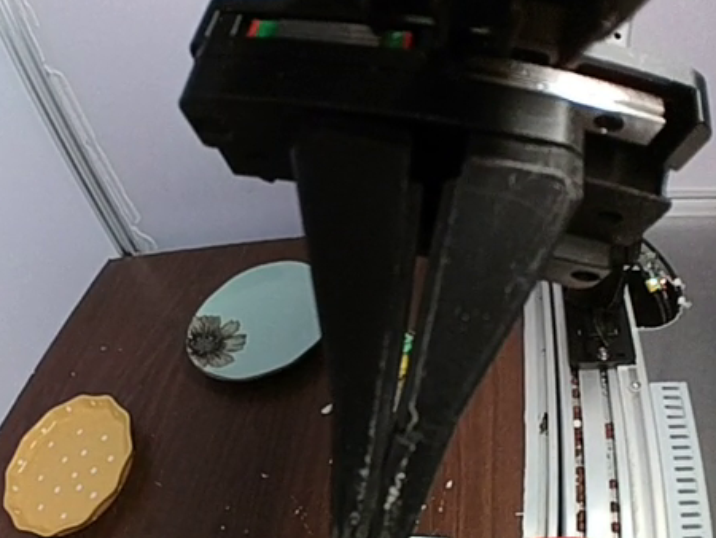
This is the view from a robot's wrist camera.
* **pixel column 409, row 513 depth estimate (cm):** 8
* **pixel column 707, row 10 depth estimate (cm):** 50
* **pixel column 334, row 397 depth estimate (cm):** 8
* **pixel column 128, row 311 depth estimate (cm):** 76
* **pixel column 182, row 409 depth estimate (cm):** 58
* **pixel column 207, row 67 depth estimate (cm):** 9
